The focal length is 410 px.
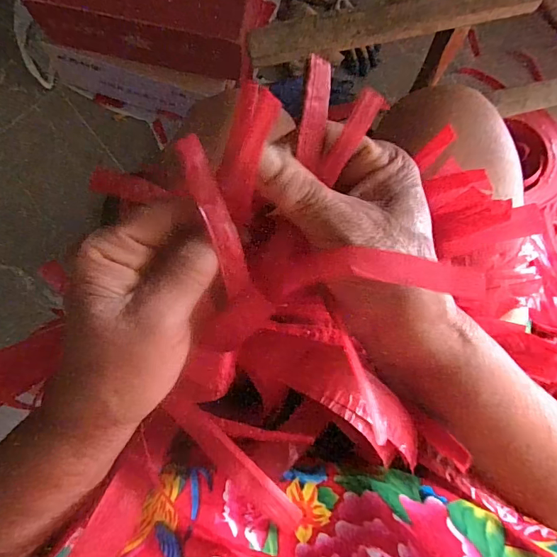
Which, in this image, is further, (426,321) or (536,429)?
(536,429)

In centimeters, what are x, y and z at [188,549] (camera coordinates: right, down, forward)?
(-4.7, 13.6, 20.9)

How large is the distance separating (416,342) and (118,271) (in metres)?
0.15

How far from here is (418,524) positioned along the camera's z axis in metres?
0.22

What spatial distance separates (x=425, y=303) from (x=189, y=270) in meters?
0.11

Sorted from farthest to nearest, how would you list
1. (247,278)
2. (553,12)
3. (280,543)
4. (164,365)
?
(553,12) → (280,543) → (247,278) → (164,365)

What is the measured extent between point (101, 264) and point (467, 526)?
0.743ft

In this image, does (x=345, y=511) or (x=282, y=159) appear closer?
(x=282, y=159)

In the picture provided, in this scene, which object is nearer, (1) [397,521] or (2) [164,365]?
(2) [164,365]

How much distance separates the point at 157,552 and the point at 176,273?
0.14m

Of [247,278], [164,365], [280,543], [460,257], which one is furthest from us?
[460,257]

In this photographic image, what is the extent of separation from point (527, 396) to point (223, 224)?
187 millimetres

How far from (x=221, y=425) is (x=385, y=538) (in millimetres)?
99

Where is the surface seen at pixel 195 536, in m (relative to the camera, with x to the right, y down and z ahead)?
(-0.044, 0.133, 0.213)

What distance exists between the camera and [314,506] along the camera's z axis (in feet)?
0.79

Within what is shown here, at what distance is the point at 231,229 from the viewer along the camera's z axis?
0.642 ft

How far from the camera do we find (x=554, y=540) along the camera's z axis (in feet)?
0.78

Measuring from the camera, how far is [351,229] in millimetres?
190

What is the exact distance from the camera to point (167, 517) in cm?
22.4

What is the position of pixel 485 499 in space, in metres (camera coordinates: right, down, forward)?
(0.114, 0.124, 0.250)

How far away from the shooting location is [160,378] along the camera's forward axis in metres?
0.19

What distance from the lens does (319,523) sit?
23.5cm

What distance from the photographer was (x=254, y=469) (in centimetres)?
23.1
